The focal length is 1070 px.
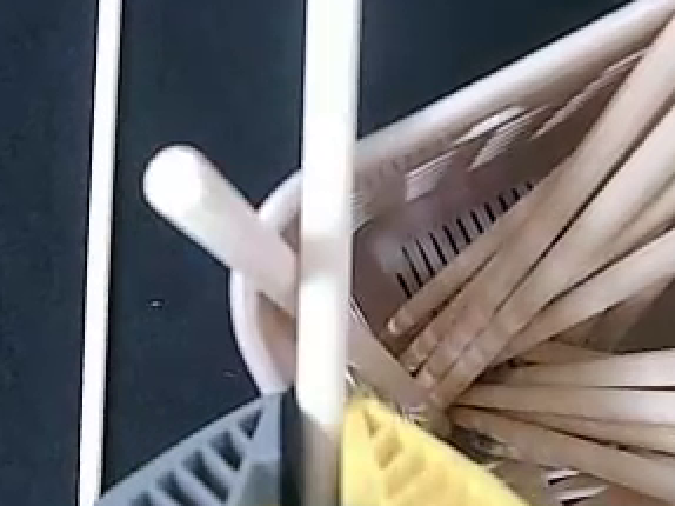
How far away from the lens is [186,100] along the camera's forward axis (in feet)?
0.99

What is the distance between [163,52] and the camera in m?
0.30

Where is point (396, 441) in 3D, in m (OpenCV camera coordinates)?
(0.007, 0.022, 0.127)

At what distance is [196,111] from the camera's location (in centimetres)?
30.2

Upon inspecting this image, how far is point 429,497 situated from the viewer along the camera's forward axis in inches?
4.56

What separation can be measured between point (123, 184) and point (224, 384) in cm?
6.4

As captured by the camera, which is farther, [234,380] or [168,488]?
[234,380]

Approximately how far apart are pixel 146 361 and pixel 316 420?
0.18 meters

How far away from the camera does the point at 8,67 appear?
0.30 meters

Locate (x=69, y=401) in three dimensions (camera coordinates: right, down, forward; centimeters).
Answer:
(-7.7, 4.2, 30.7)

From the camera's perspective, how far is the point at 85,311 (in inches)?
12.01

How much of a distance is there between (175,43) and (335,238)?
0.18m

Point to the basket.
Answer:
[459,208]

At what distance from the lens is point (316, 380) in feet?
0.44

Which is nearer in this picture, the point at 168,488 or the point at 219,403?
the point at 168,488

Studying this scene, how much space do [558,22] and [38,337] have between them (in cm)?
17.3

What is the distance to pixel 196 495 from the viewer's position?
0.11 m
